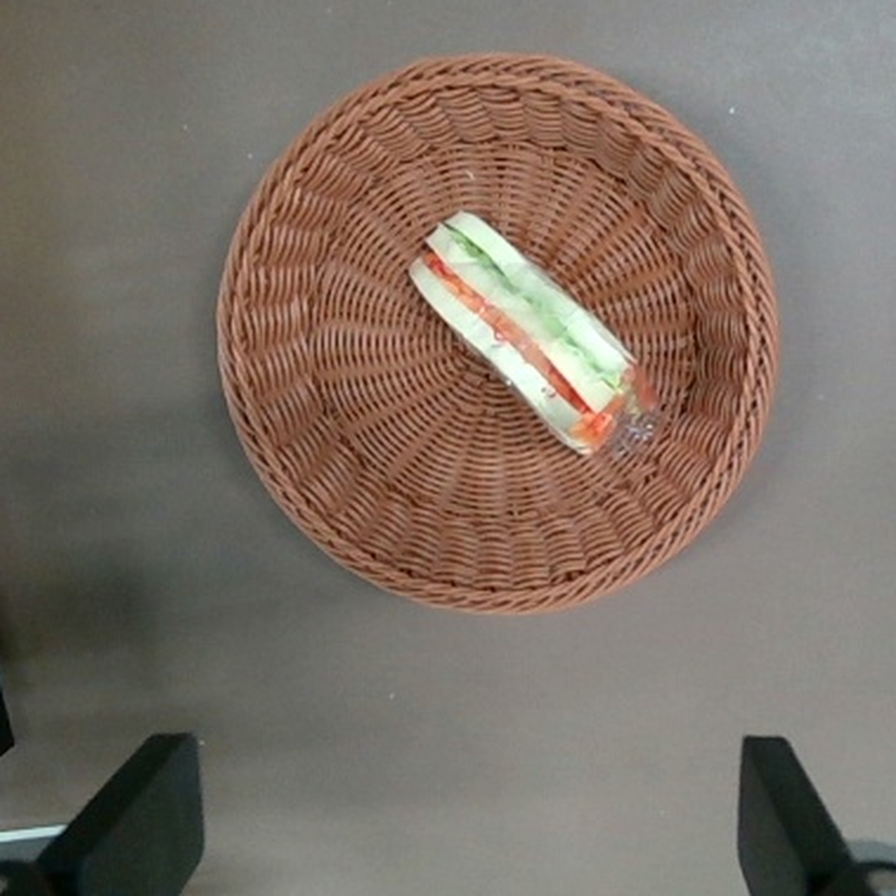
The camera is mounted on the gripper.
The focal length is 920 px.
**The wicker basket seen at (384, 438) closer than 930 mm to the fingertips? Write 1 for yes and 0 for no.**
1

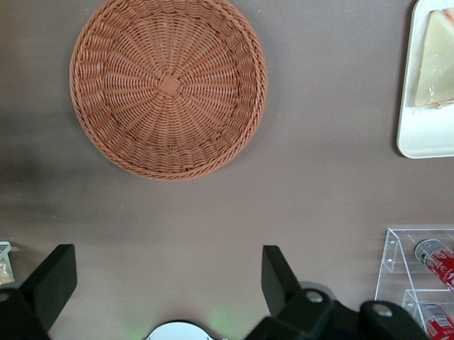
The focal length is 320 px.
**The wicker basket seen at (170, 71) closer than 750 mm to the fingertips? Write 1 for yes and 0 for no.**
1

